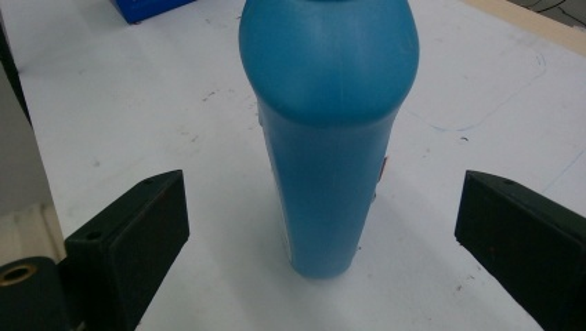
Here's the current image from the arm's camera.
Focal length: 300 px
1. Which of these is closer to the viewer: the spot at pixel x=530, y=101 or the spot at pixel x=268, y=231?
The spot at pixel x=268, y=231.
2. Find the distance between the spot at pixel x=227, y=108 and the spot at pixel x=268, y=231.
13.7 cm.
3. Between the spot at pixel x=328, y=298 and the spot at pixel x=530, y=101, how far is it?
26.7 cm.
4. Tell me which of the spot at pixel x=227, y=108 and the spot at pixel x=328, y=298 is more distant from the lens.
The spot at pixel x=227, y=108.
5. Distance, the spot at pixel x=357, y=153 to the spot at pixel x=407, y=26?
3.6 cm.
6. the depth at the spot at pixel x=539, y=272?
6.9 cm.
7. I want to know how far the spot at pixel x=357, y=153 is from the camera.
8.9 cm.
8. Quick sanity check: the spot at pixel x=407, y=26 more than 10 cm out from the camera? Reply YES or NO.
NO.
